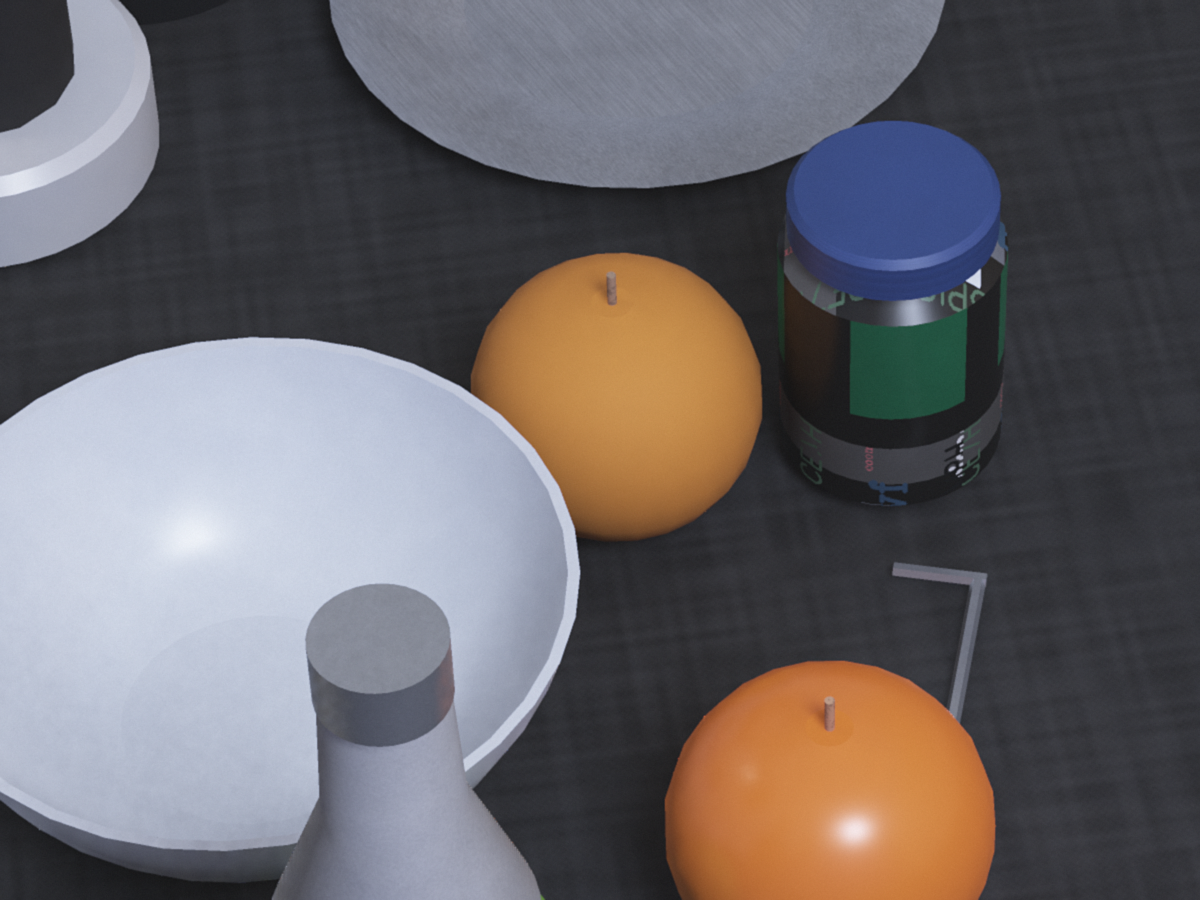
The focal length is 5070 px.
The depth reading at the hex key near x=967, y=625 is 1.34 meters.
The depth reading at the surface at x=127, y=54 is 1.46 meters.
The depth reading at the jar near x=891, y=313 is 1.32 meters.
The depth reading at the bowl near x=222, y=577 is 1.36 meters.
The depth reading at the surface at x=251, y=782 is 1.31 meters.
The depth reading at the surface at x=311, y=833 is 1.09 meters.
